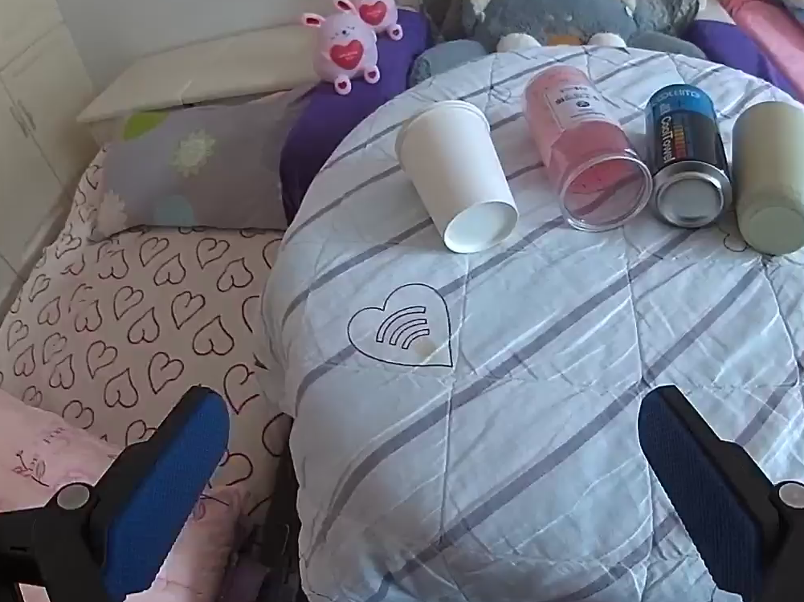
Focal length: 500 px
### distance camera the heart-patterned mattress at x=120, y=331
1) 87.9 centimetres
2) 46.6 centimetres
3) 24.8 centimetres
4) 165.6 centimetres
1

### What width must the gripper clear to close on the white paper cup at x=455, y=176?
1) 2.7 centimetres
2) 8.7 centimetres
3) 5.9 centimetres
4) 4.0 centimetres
3

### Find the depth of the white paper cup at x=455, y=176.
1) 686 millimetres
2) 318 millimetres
2

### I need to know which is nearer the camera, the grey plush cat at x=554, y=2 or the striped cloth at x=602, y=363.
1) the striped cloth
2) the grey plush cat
1

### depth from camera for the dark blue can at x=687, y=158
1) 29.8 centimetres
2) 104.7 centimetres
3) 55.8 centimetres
1

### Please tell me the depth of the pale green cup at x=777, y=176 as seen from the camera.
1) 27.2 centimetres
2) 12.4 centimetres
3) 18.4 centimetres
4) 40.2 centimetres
1

